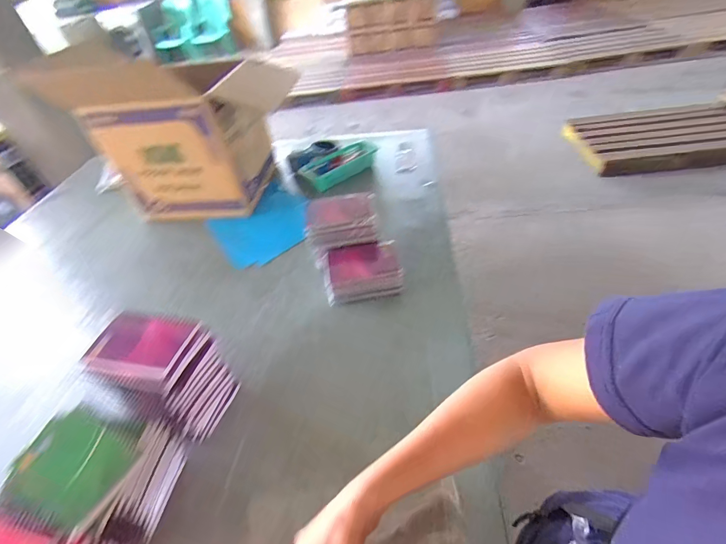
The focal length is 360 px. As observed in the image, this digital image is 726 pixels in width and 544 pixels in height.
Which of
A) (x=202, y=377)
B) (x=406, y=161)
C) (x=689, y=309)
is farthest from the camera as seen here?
(x=406, y=161)

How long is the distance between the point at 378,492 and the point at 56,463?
1.132 ft

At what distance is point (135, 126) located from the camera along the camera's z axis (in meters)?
0.771

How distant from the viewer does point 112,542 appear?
40.2 centimetres

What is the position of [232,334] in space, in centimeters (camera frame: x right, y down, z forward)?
(-24.0, 11.5, 65.4)

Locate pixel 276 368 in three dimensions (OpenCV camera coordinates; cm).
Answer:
(-14.3, 16.0, 58.8)

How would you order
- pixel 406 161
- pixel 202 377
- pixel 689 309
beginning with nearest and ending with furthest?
pixel 689 309 < pixel 202 377 < pixel 406 161

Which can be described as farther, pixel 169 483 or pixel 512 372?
pixel 169 483

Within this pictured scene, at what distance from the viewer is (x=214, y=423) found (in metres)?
0.521

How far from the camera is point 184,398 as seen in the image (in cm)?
47.6

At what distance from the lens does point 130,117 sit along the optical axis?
30.41 inches

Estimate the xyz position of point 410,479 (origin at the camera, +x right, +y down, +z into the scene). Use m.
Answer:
(0.041, 0.179, 0.307)

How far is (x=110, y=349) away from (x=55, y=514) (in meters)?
0.181

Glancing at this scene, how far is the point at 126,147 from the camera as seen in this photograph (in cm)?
81.2

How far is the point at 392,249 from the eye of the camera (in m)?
0.705

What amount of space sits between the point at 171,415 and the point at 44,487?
12.8 centimetres

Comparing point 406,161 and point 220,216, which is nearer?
point 220,216

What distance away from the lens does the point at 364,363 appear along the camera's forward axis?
0.596 metres

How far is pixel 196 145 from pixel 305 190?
280mm

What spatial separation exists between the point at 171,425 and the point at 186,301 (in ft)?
1.072

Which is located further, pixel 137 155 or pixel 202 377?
pixel 137 155

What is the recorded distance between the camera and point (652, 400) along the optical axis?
0.239 metres

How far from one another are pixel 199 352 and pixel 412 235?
464 mm
